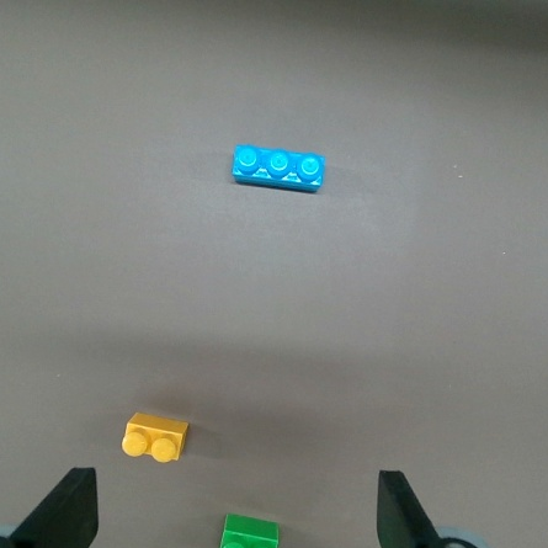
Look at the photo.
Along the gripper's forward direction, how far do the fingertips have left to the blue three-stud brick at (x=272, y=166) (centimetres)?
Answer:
About 33.8 centimetres.
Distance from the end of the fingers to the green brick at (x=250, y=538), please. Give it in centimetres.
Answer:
About 41.9 centimetres.
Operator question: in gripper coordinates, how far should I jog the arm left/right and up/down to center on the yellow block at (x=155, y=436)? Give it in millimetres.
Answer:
114 millimetres to the left; 116 millimetres down.
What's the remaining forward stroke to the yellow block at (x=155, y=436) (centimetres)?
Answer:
About 34.4 centimetres.
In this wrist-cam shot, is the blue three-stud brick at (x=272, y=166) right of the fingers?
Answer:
Yes.
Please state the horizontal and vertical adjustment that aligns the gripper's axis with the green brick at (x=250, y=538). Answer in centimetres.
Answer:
1.2 centimetres to the left; 23.5 centimetres down.
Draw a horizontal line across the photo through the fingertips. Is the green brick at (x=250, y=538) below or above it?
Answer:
Below.
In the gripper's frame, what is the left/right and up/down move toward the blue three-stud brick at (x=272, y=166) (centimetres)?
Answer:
1.3 centimetres to the right; 17.0 centimetres up.
